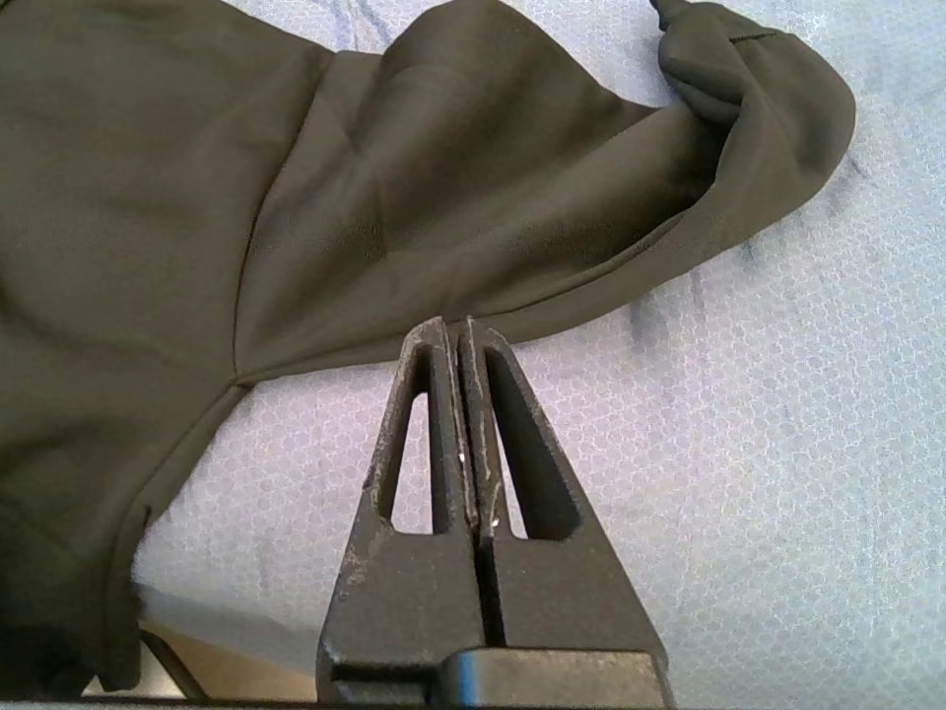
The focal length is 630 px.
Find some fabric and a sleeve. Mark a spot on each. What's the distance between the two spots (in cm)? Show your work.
Fabric: at (124, 208), depth ~ 34.5 cm
Sleeve: at (497, 195), depth ~ 35.4 cm
Offset in the image plane ~ 20.5 cm
Depth offset = 35.4 - 34.5 = 0.9 cm
Straight-line distance = sqrt(offset in the image plane**2 + depth offset**2) = sqrt(20.5**2 + 0.9**2) = 20.5 cm
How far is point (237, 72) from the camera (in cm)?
38.4
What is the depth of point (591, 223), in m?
0.339
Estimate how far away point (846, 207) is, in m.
0.385
